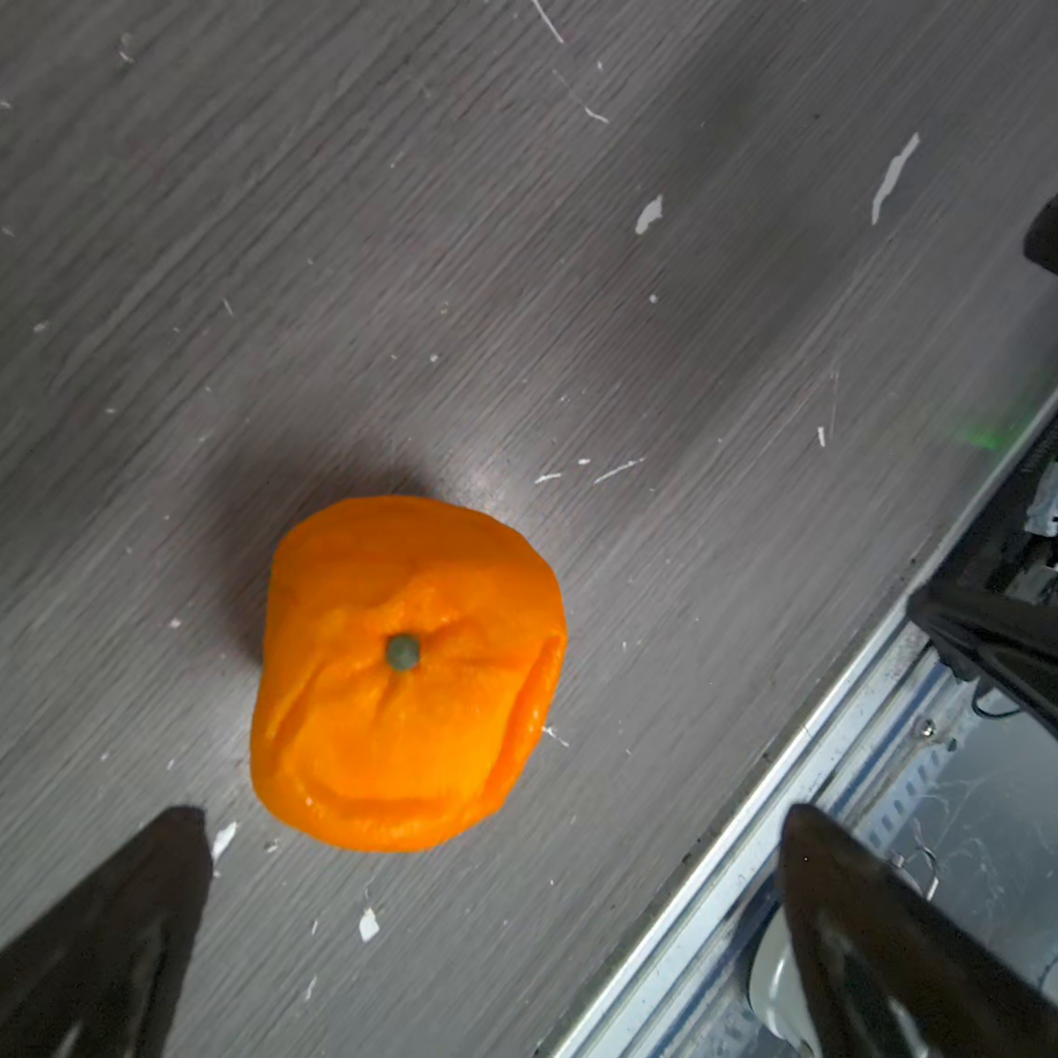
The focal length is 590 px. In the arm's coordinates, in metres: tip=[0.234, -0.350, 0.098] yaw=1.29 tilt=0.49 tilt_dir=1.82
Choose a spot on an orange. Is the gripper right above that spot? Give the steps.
Orange: at (419, 629)
Spot straight below the gripper: (431, 764)
Error right in the image ≈ -0.001 m
Error up in the image ≈ 0.026 m
Image right, in the arm's axes = (cos(yaw), sin(yaw)) = (cos(1.29), sin(1.29)) = (0.277, 0.961)
Image up, in the arm's axes = (-sin(yaw), cos(yaw)) = (-0.961, 0.277)
Move = error right × image right + error up × image up = -0.001 × (0.277, 0.961) + 0.026 × (-0.961, 0.277) = (-0.025, 0.006) m
Target = tip + move = (0.234, -0.350) + (-0.025, 0.006) = (0.209, -0.344) m
Length of the move = √((-0.025)² + 0.006²) = 0.026 m
Lined up (within 0.02 m)? 0.026 ≥ 0.02, so no
